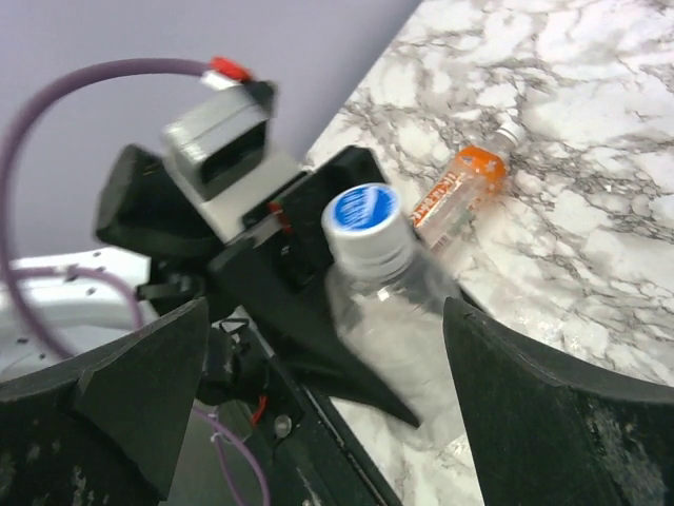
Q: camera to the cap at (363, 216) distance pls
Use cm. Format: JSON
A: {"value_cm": 15}
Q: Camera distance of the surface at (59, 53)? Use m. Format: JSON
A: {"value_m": 0.52}
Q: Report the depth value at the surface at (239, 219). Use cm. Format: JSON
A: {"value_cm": 21}
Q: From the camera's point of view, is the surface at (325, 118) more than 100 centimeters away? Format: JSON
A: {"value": false}
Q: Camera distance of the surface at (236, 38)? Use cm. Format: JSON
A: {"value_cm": 63}
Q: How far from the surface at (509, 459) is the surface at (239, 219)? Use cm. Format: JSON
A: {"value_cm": 17}
